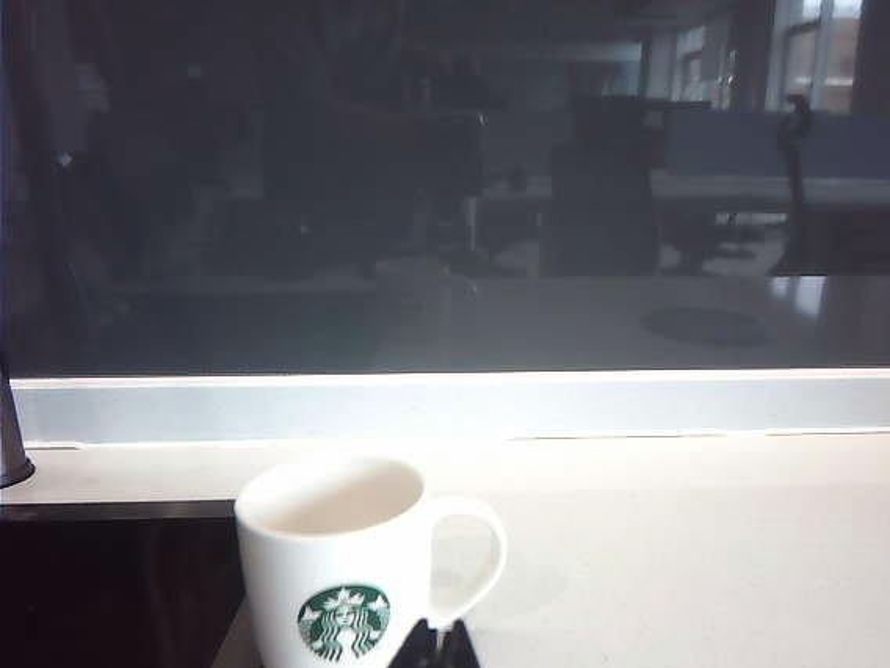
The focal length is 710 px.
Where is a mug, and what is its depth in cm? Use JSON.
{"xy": [304, 587], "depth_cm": 29.6}
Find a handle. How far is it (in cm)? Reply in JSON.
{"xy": [444, 508], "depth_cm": 33.9}
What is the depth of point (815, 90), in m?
0.547
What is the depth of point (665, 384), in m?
0.602
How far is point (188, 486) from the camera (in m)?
0.519
